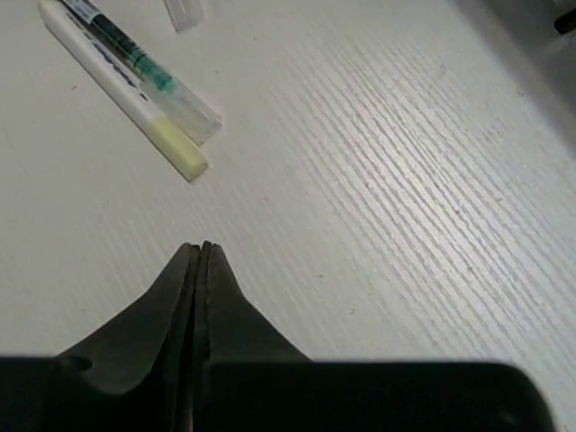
Report the depth value at the spot at pixel (86, 211). I need it in cm. Tell me briefly. Looks like 26.2 centimetres.
Report the depth value at the spot at pixel (88, 241). I need it in cm. Tell me briefly. Looks like 26.0 centimetres.
Report the depth value at the spot at pixel (126, 14). I need it in cm. Tell me briefly. Looks like 27.7 centimetres.
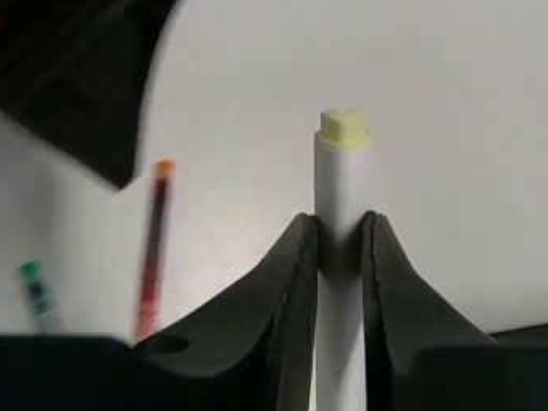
Report the depth value at the spot at pixel (137, 89). I need it in cm. Tell me briefly. Looks like 25.6 centimetres.
Report the depth value at the spot at pixel (218, 102). I need it in cm. Tell me briefly. Looks like 42.7 centimetres.
Report the depth value at the spot at pixel (218, 178). I need it in cm. Tell me briefly. Looks like 41.4 centimetres.
